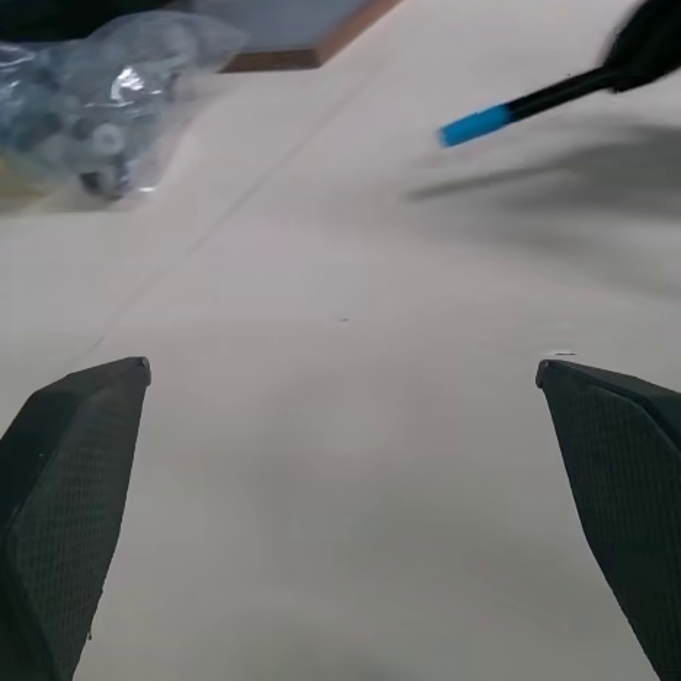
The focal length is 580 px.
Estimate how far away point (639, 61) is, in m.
0.263
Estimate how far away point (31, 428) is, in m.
0.069
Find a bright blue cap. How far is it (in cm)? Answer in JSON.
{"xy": [492, 120], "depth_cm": 28.9}
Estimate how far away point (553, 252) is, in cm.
24.3
